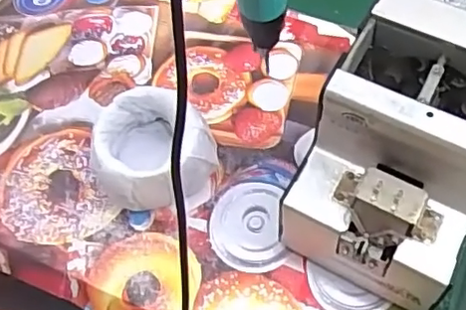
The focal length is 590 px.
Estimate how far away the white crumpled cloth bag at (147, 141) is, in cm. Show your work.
Edges: (90, 148), (217, 148)
Real size ≈ 10.7 cm
Size in pixels = 217 - 90 = 127 px
Distance from the camera = focal length · real size / size in pixels = 590 · 10.7 / 127 = 49.7 cm
